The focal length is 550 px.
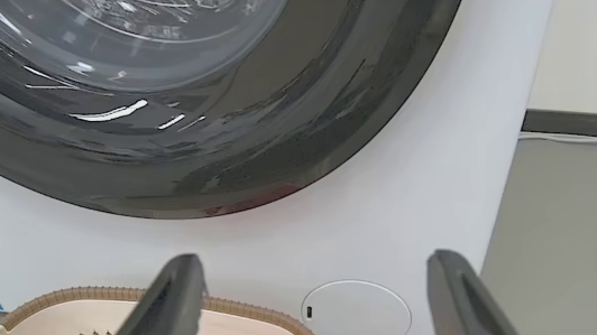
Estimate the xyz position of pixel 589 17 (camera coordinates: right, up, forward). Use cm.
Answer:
(46.0, 23.7, 88.7)

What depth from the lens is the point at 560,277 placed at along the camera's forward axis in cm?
71.5

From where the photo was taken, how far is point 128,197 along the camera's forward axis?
1.570ft

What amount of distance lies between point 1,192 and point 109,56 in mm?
202

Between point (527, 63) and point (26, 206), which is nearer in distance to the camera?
point (527, 63)

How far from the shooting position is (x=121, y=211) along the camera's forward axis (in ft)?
1.603

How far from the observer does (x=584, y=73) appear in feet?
3.085

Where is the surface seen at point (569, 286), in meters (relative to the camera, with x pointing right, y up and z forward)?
(0.352, -0.154, 0.700)

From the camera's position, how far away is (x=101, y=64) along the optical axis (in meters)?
0.457

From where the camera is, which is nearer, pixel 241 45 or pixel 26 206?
pixel 241 45

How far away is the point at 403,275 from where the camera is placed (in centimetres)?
53.2

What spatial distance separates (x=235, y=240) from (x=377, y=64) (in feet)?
0.773

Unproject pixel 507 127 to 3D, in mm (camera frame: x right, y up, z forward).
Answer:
(161, 31, 430)

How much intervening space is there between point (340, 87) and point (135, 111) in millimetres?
169

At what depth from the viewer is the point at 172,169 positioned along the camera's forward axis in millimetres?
458

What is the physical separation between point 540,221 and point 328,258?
17.07 inches

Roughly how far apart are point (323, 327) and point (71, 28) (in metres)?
0.380

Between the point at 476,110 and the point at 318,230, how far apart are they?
0.179m

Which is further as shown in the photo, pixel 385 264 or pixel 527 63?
pixel 385 264

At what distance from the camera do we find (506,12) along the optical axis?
382mm

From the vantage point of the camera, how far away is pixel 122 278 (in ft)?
1.945
